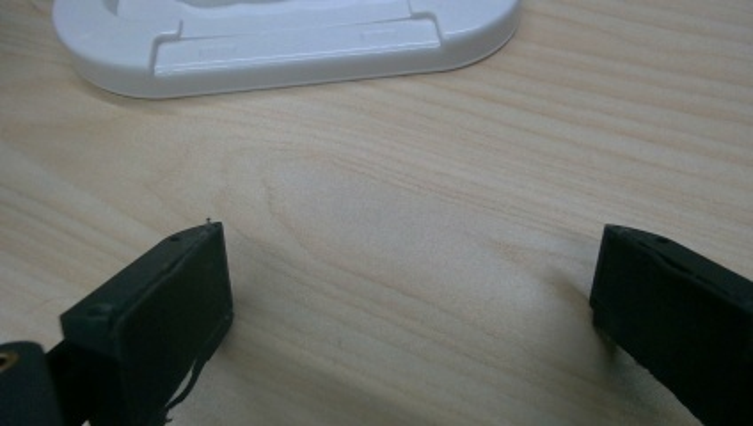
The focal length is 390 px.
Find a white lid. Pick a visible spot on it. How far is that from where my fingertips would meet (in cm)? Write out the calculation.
Where the fingertips would meet: at (406, 235), depth ≈ 11.2 cm
White lid: at (155, 48), depth ≈ 12.4 cm
Ahead = object depth - fingertip depth = 12.4 - 11.2 = 1.2 cm
Right of the fingertips ≈ -8.0 cm
Down from the fingertips ≈ -6.0 cm
Total distance = √(ahead² + right² + down²) = √(1.2² + (-8.0)² + (-6.0)²) = 10.1 cm
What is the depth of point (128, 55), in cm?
12.2
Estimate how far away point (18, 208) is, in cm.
11.0
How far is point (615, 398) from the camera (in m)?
0.087
